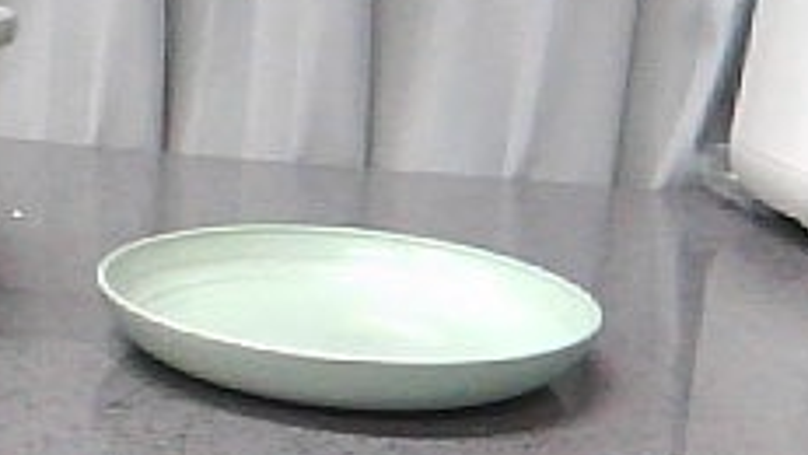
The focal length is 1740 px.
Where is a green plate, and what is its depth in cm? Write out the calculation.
Location: (306, 313)
Endpoints: (111, 302), (596, 334)
Size in the image = √((596 − 111)² + (334 − 302)²) = 486 px
True size ≈ 19.1 cm
Depth = focal length × true size ÷ size in the image = 1740 × 19.1 ÷ 486 = 68.4 cm
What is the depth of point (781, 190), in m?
0.959
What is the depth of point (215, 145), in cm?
110.7
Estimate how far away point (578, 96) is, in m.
1.080
